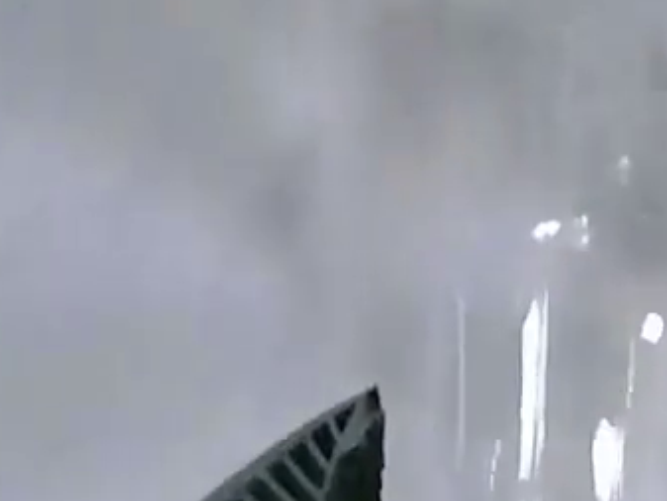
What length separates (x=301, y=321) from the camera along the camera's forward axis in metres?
0.154

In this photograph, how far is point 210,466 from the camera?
16.6cm

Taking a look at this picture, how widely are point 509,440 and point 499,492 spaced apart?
0.037 ft

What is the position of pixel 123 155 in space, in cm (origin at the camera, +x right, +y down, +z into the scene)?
(-3.3, -1.5, 14.8)

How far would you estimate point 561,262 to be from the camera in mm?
146

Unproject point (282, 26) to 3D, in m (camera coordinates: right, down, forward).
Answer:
(-0.008, -0.034, 0.139)

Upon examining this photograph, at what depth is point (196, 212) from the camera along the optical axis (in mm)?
150

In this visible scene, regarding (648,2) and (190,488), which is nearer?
(648,2)

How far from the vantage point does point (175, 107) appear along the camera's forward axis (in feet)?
0.474

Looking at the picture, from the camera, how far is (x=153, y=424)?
164 millimetres

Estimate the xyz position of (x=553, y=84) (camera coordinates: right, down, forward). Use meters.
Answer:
(0.034, -0.026, 0.137)

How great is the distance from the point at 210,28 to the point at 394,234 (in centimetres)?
4.2

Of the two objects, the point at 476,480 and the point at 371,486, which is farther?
the point at 476,480

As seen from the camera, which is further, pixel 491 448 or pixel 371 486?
pixel 491 448

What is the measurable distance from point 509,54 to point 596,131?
0.061 feet

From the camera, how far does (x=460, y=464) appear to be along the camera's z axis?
161 millimetres

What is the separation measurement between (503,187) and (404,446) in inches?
2.03

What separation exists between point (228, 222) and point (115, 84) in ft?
0.089

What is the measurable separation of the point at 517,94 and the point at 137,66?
2.30 inches

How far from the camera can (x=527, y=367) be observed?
15.3cm

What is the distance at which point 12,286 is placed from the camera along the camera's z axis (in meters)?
0.157
